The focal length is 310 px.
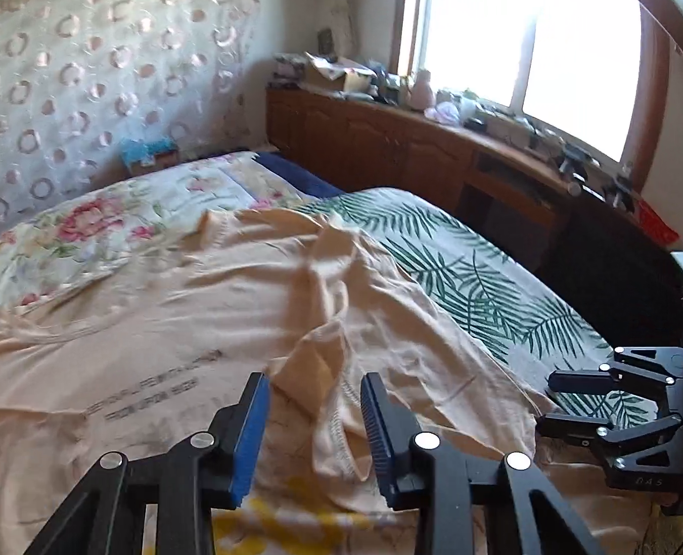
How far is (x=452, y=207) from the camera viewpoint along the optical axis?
4.145 feet

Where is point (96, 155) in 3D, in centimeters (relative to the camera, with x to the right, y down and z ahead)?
(-137.3, -75.1, 129.0)

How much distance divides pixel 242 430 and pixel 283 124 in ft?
6.887

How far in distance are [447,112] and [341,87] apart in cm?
59.5

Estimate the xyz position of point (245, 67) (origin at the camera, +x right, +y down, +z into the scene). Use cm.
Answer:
(-57.7, -138.0, 162.6)

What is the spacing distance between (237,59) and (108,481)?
7.105 feet

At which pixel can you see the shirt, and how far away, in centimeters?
[130, 320], 18.7 centimeters

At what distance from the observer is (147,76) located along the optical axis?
49.73 inches

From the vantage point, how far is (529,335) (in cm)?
23.4

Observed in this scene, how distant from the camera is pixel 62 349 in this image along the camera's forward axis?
15.6 centimetres

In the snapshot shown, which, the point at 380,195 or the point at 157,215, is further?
the point at 157,215

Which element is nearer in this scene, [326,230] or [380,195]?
[326,230]

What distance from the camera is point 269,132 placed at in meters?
2.004

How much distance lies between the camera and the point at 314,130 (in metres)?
1.691

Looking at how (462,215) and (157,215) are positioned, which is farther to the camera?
(462,215)

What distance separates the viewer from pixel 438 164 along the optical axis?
1225mm

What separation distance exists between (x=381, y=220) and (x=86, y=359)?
31.0 cm

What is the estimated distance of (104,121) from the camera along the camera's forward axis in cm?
122.5
